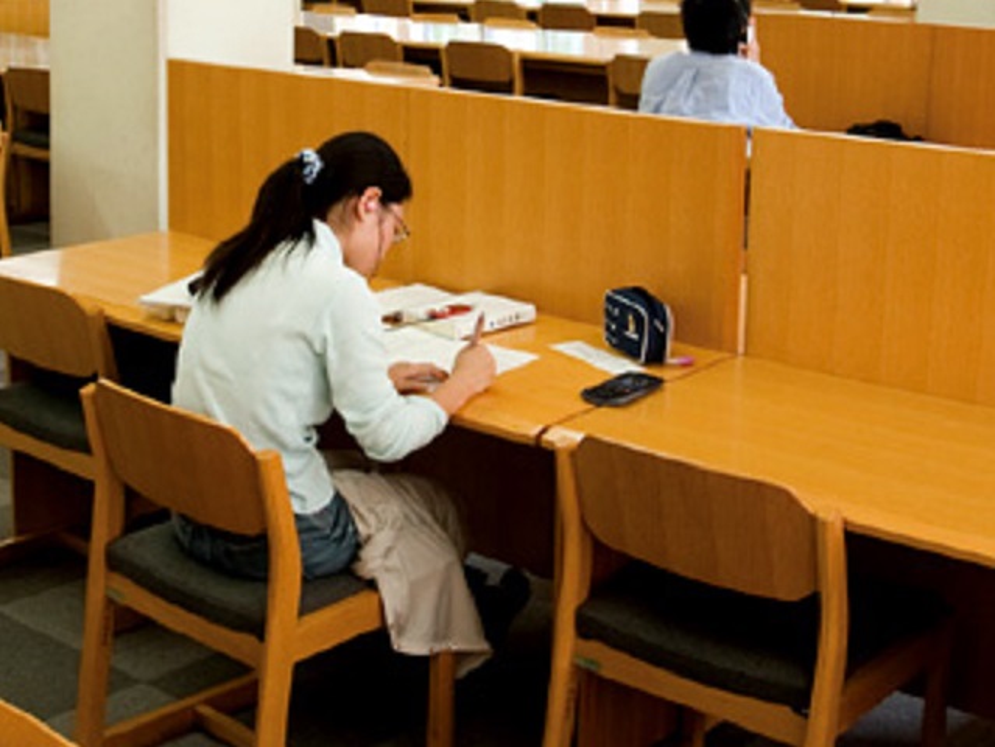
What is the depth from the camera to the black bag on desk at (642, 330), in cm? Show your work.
Edges: (639, 286), (640, 363)
Real size across the line of sight ≈ 13.7 cm
Size in pixels = √((640 - 639)² + (363 - 286)²) = 77 px
Focal length ≈ 1810 px
Distance = focal length × real size / size in pixels = 1810 × 13.7 / 77 = 322.0 cm
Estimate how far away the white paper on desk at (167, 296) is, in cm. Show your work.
Edges: (139, 300), (201, 273)
Real size across the line of sight ≈ 13.0 cm
Size in pixels = √((201 - 139)² + (300 - 273)²) = 68 px
Distance = focal length × real size / size in pixels = 1810 × 13.0 / 68 = 346.0 cm
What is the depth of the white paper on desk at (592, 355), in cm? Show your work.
Edges: (552, 345), (644, 369)
Real size across the line of sight ≈ 17.0 cm
Size in pixels = √((644 - 552)² + (369 - 345)²) = 95 px
Distance = focal length × real size / size in pixels = 1810 × 17.0 / 95 = 323.9 cm
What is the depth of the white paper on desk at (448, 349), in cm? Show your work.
Edges: (384, 335), (535, 360)
Real size across the line of sight ≈ 27.3 cm
Size in pixels = √((535 - 384)² + (360 - 335)²) = 153 px
Distance = focal length × real size / size in pixels = 1810 × 27.3 / 153 = 323.0 cm
